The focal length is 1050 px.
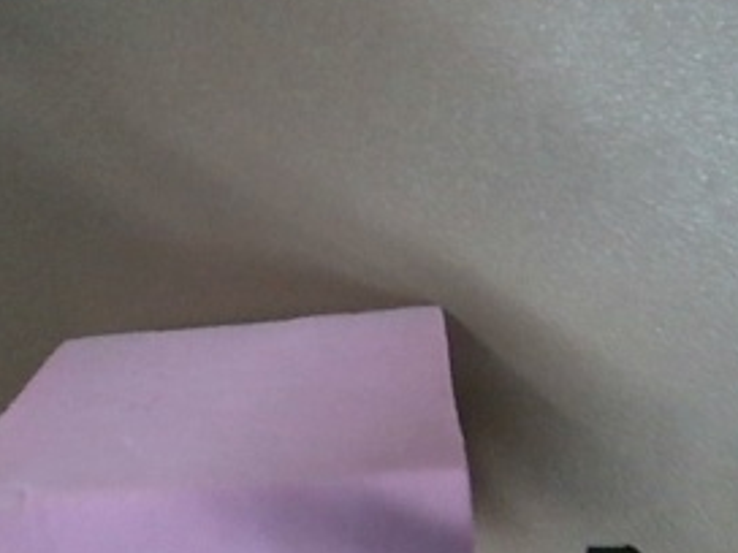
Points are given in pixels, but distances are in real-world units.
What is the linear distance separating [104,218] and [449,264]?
57mm

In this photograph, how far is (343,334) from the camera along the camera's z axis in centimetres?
16.6

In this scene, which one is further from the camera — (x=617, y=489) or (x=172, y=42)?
(x=617, y=489)

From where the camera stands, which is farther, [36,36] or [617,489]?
[617,489]

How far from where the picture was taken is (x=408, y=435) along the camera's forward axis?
0.420ft

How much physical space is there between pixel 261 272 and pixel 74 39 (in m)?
0.048

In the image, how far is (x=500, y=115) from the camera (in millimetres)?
167

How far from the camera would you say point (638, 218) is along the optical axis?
17.1 centimetres

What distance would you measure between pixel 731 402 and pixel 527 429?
1.35 inches

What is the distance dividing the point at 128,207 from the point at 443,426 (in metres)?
0.070

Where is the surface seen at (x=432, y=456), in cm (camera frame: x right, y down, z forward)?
(0.7, 2.0, 12.2)

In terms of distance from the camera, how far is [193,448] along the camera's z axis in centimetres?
12.9

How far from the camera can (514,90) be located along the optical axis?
0.165 metres

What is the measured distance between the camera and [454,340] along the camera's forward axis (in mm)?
177

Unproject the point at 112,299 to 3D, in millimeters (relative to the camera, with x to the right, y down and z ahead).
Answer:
(-43, 4, 175)

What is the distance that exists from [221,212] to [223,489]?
0.063 metres

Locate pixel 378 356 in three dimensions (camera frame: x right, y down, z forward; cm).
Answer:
(0.1, 1.1, 15.5)

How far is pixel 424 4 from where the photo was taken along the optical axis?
0.531ft

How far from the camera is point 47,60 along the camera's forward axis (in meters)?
0.164

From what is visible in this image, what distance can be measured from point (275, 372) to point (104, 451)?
1.19 inches
